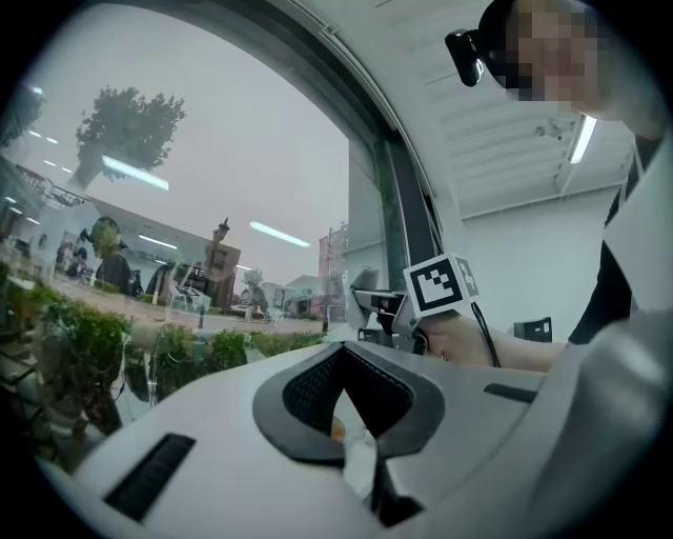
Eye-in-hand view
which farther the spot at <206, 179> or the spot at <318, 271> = the spot at <318, 271>
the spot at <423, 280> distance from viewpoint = 18.9 cm
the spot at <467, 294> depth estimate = 15.4 cm
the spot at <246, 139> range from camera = 41.1 cm
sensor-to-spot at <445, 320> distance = 18.1 cm
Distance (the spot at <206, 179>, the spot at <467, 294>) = 60.6 cm
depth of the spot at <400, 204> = 80.7 cm
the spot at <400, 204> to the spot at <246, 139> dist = 76.8 cm
